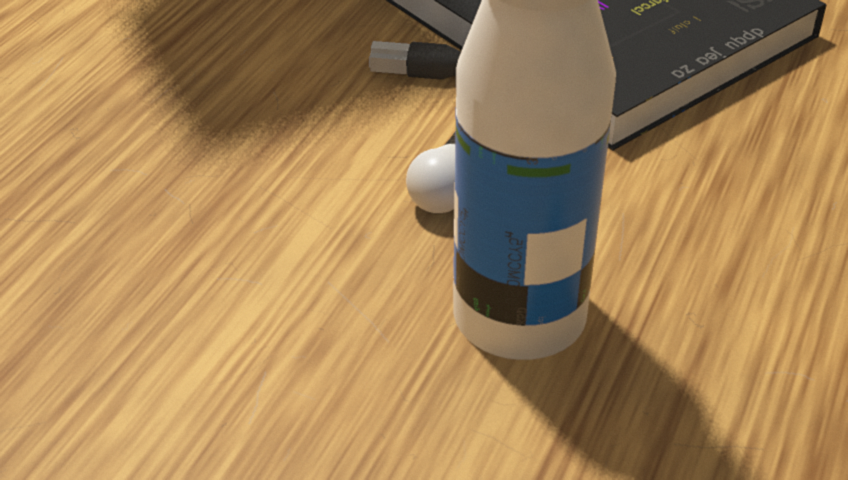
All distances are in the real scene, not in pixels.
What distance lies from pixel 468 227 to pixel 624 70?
140 millimetres

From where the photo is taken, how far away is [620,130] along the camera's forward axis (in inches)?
17.34

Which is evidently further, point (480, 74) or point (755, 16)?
point (755, 16)

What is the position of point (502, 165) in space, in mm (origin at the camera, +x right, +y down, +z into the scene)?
(21, -20, 317)

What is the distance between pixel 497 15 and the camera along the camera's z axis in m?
0.298

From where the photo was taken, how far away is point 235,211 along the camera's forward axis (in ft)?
1.368

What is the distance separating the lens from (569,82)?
301 millimetres

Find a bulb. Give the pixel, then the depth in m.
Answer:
(433, 178), 0.400 m

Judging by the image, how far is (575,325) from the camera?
365mm

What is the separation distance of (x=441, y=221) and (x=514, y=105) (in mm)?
114

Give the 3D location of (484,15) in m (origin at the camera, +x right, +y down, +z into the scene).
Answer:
(0.015, -0.057, 0.303)

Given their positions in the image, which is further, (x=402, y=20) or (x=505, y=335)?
(x=402, y=20)

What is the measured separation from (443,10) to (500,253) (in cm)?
18.3

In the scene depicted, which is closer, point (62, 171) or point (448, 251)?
point (448, 251)

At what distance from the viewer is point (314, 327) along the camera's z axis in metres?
0.375

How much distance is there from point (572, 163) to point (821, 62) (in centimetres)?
21.2

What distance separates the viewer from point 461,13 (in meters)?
0.481

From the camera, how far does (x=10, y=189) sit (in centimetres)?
42.7
